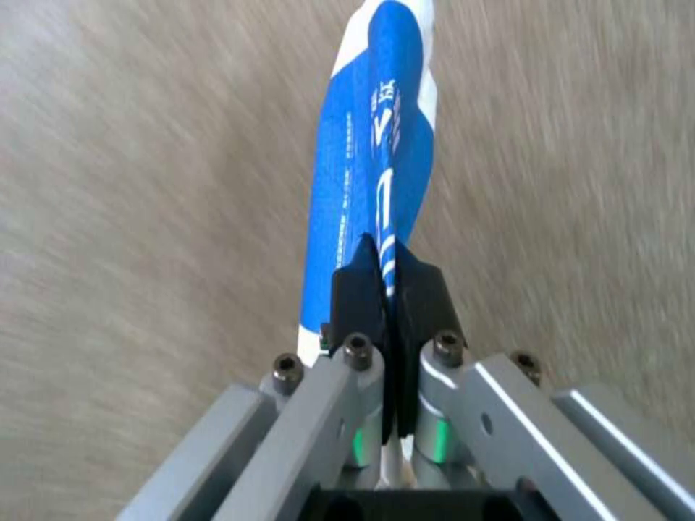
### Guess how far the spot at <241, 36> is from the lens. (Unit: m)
0.214

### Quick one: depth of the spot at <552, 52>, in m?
0.187

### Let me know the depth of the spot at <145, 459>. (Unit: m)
0.174

